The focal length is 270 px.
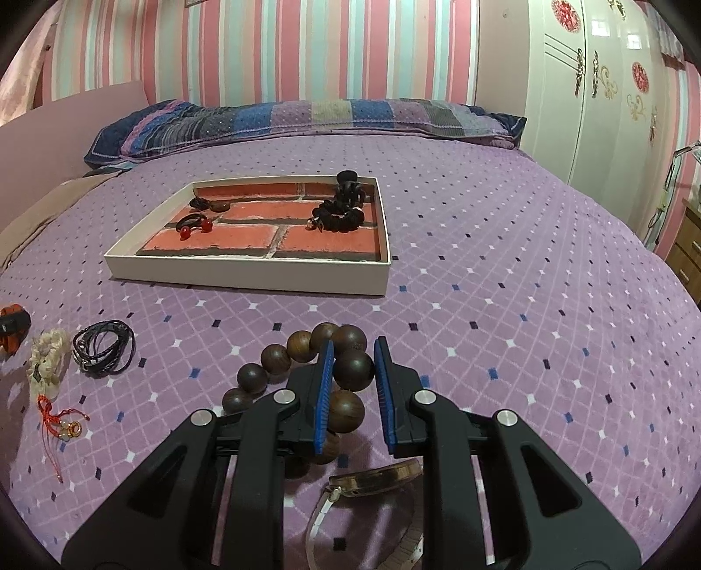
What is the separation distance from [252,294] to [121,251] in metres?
0.212

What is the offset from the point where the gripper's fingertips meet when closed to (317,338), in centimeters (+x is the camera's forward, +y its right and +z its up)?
(1.0, -1.8, 0.5)

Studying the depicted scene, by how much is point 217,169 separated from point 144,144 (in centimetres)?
81.4

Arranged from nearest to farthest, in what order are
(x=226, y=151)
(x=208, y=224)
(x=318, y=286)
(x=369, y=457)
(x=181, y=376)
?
1. (x=369, y=457)
2. (x=181, y=376)
3. (x=318, y=286)
4. (x=208, y=224)
5. (x=226, y=151)

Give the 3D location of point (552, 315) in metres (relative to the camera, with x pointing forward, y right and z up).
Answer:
(0.208, 0.197, -0.035)

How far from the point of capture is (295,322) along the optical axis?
20.9 centimetres

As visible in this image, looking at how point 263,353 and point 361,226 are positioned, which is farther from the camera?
point 361,226

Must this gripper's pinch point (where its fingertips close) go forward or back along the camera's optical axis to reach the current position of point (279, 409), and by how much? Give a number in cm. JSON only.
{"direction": "back", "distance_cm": 6.2}

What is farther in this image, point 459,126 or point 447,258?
point 459,126

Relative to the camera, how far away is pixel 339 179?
1.279 feet

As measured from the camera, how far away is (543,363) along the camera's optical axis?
6.58 inches

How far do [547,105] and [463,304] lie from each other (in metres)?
1.357

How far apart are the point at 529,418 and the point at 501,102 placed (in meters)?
1.560

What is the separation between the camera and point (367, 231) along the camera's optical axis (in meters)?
0.331

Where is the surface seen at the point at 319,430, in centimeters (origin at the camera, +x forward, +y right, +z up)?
(6.3, -0.8, -4.0)

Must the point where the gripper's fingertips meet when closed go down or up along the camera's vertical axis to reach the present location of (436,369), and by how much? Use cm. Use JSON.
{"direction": "down", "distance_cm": 2.6}

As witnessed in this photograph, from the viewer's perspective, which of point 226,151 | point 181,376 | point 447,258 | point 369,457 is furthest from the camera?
point 226,151

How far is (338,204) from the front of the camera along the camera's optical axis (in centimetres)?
36.0

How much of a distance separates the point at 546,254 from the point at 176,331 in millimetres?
435

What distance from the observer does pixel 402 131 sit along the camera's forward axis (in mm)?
963

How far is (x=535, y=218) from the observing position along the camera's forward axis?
0.390 metres

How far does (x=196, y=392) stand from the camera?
15.0 centimetres

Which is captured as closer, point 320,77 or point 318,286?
point 318,286

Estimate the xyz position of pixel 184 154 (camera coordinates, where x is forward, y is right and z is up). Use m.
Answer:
(0.867, -0.674, 0.508)

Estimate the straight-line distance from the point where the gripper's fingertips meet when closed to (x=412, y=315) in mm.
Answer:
103

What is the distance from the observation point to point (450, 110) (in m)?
1.051

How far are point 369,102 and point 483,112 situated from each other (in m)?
0.731
